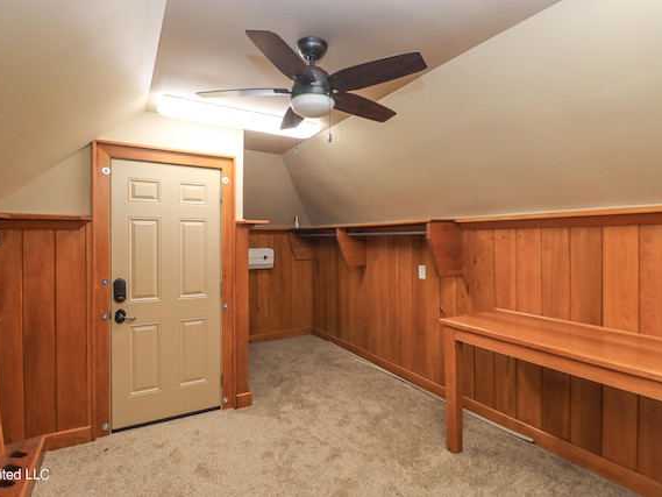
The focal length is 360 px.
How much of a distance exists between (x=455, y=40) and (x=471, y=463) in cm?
236

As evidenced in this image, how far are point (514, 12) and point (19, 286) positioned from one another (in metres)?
3.14

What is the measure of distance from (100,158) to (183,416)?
199cm

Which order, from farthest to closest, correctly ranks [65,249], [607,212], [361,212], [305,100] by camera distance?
[361,212], [65,249], [607,212], [305,100]

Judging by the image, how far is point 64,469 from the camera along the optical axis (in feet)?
6.80

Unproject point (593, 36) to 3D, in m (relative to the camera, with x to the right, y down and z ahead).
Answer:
(1.08, -0.88, 1.51)

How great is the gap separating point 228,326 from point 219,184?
115 centimetres

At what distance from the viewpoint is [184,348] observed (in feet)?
8.94

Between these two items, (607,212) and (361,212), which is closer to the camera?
(607,212)

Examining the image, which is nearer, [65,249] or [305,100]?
[305,100]

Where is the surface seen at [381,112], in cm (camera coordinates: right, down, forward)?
(27, -75, 196)

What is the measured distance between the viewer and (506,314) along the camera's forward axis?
252 centimetres

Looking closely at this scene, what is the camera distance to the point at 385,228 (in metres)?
3.54

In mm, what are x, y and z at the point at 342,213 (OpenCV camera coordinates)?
(130, -406, 4147)

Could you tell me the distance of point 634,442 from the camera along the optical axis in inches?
77.3

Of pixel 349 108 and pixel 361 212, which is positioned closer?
pixel 349 108

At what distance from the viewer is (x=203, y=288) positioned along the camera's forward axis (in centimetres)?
279

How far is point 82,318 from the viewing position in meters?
2.39

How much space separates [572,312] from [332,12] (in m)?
2.20

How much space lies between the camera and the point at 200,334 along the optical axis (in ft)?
9.12

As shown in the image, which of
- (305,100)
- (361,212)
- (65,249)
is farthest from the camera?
(361,212)

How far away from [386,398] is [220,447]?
4.61 feet

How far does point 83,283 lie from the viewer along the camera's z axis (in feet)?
7.83
